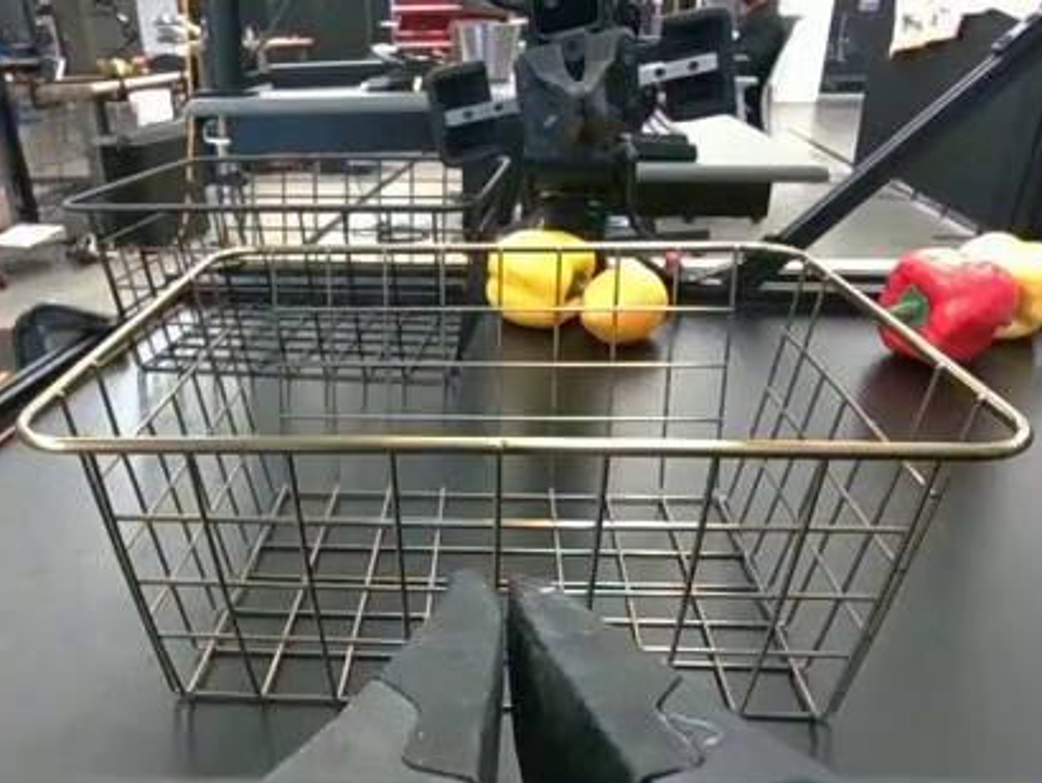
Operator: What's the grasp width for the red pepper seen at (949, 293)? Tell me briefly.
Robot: Roughly 8.2 cm.
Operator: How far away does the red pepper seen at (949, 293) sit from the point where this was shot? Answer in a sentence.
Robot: Its depth is about 56.0 cm.
